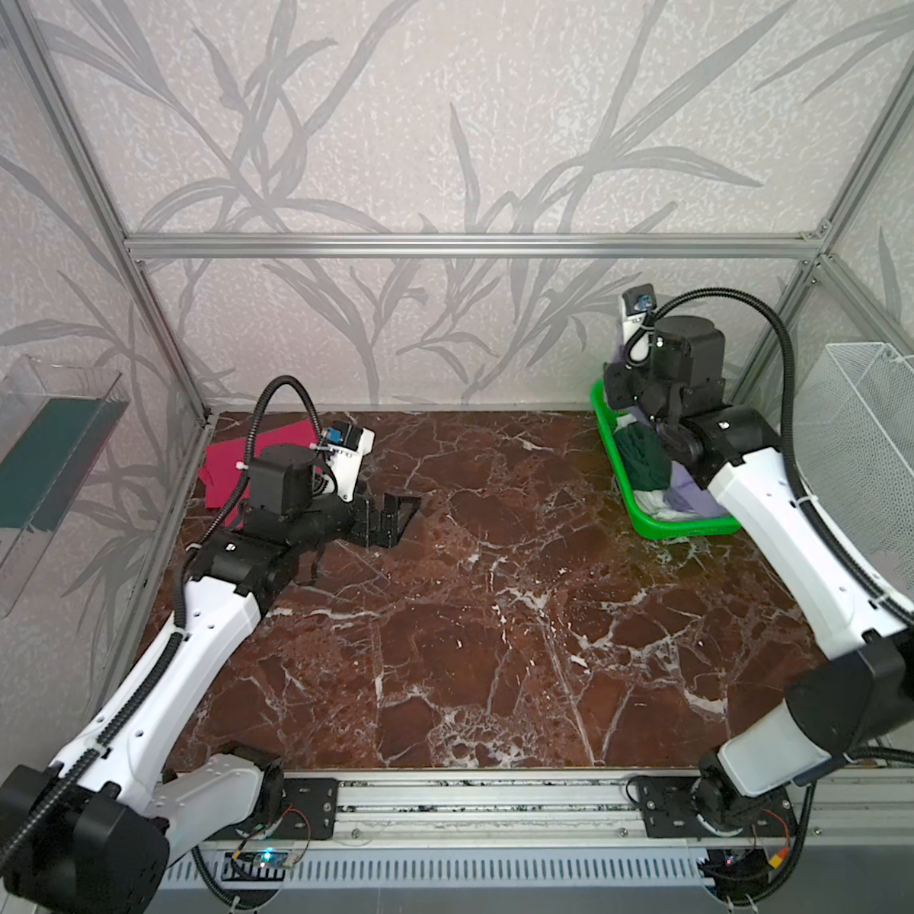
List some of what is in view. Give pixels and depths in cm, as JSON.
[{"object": "aluminium horizontal frame bar", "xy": [759, 244], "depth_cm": 97.0}]
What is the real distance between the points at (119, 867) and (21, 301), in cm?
71.4
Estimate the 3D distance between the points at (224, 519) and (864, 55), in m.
1.049
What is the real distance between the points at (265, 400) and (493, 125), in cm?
58.2
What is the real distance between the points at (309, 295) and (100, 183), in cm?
36.1
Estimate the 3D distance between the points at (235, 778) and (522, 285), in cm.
89.4
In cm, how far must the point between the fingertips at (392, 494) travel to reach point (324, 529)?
14.7
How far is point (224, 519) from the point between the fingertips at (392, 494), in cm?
24.2
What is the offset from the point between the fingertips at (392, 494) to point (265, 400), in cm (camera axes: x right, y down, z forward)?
-11.3, -11.0, -19.2
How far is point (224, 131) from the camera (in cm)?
84.5
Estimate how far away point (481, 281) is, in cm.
105.8
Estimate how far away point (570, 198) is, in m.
0.934
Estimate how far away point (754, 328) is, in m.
1.134
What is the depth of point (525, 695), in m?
0.852
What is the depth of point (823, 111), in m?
0.834
